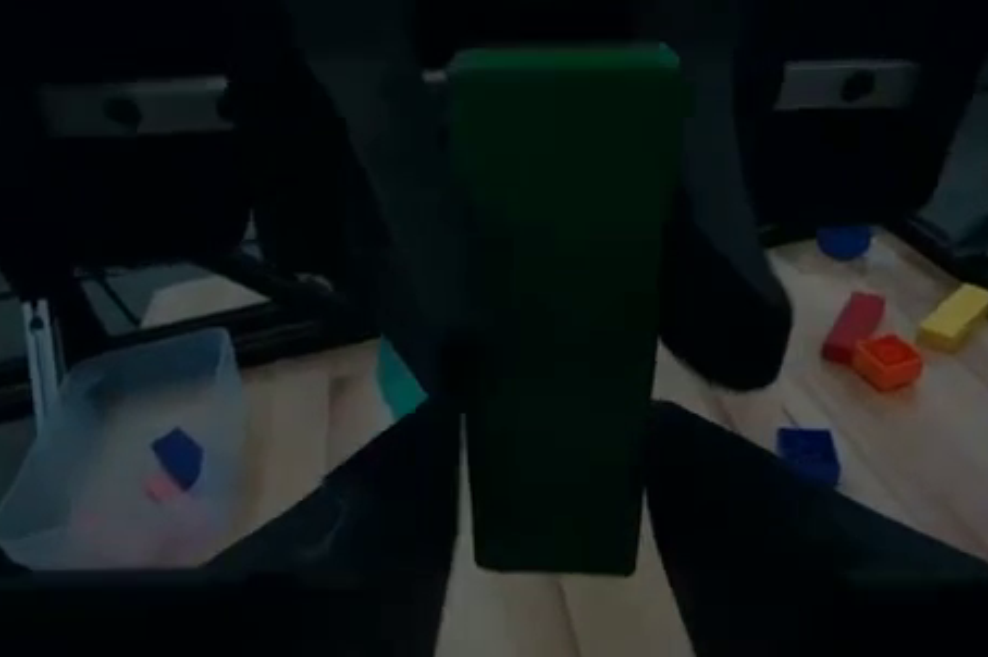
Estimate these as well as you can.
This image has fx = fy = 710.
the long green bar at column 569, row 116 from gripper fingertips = 0.051 metres
